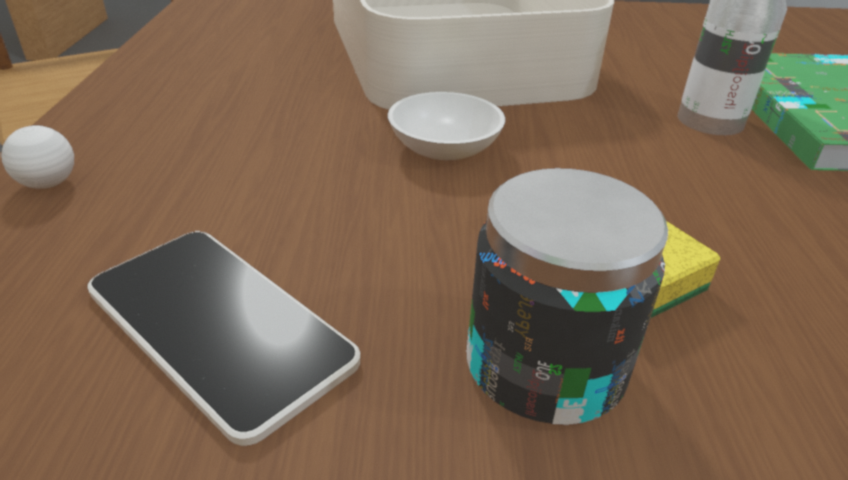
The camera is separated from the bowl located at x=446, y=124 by 0.53m.
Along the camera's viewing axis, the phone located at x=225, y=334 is 0.33m out.
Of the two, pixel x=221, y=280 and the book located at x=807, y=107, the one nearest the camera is pixel x=221, y=280.
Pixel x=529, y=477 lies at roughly 0.27m from the camera.
